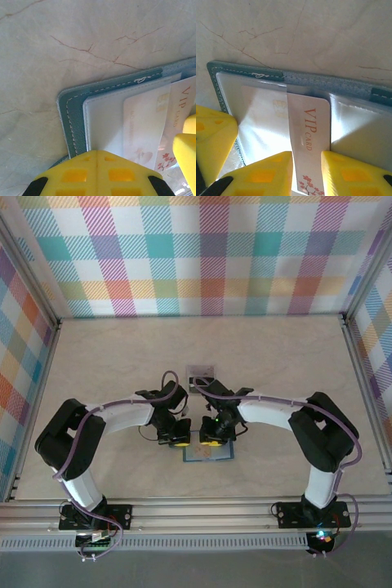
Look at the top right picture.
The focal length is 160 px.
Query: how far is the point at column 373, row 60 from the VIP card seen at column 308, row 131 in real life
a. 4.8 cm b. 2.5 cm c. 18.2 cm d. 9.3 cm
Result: a
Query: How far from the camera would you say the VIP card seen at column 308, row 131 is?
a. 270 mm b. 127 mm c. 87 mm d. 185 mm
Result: c
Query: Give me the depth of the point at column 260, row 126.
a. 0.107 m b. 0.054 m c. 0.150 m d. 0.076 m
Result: a
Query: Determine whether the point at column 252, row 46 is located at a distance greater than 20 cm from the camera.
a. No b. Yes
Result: a
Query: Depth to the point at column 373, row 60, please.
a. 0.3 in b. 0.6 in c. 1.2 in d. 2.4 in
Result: d
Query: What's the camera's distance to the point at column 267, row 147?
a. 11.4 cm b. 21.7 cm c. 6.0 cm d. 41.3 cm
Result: a
